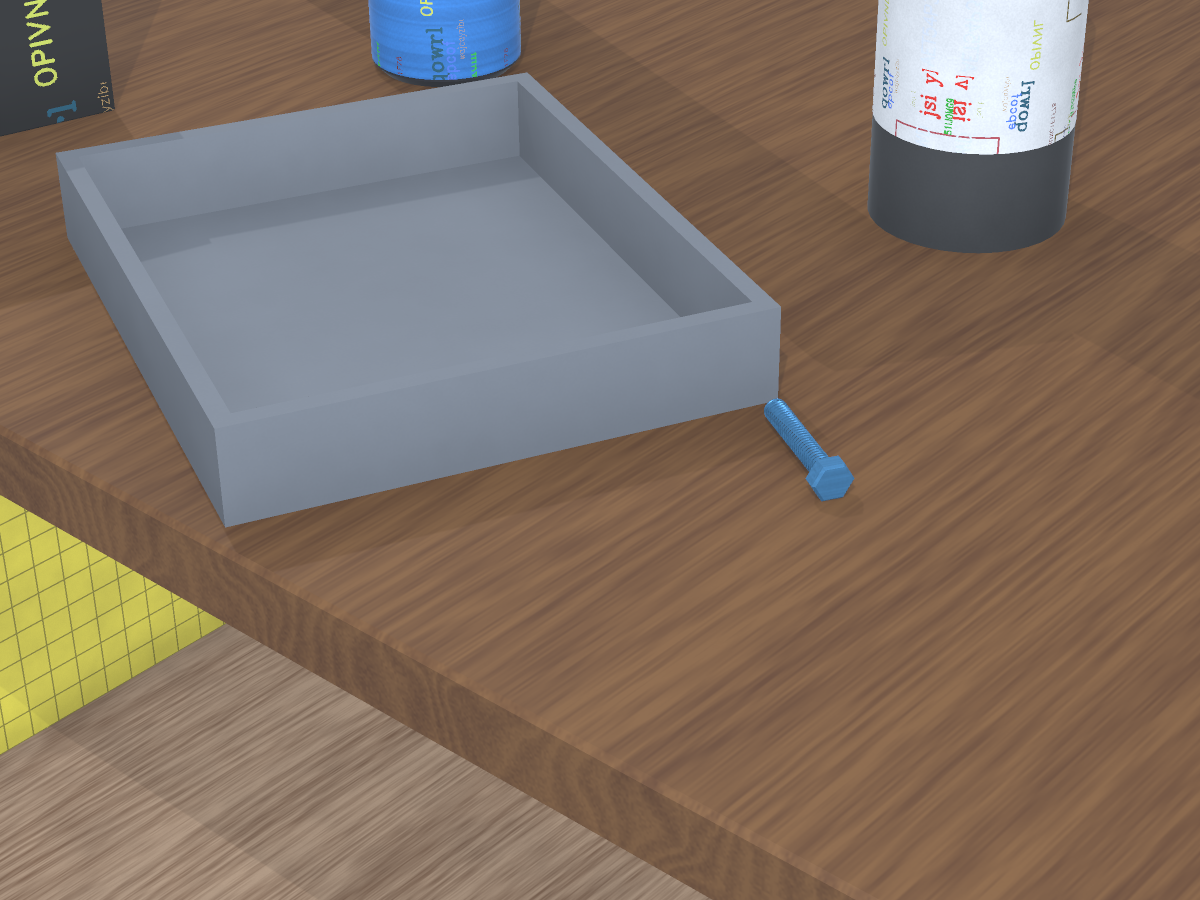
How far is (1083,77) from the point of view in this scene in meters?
1.01

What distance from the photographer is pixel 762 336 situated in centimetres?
76.1

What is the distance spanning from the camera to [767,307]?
758 mm

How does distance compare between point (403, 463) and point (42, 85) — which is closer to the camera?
point (403, 463)

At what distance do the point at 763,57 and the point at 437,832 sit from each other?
2.592 feet

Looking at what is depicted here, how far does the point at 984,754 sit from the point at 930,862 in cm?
4.7

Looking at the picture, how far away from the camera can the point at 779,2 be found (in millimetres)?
1097

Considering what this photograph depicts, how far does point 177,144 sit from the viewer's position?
2.887ft

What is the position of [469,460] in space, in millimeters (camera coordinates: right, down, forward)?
(-41, 3, 738)

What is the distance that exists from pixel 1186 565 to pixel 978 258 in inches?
8.14

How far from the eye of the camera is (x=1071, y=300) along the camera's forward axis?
0.84 m

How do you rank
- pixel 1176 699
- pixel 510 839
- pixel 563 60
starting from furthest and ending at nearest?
1. pixel 510 839
2. pixel 563 60
3. pixel 1176 699

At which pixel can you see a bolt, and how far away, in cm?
(818,464), 71.9 cm

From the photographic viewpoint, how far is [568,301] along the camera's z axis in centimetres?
83.2

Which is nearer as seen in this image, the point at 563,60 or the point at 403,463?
the point at 403,463

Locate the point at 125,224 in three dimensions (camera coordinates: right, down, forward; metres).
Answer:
(-0.180, -0.086, 0.887)

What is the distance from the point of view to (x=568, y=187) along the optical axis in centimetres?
89.8

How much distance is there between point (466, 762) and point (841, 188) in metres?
0.90
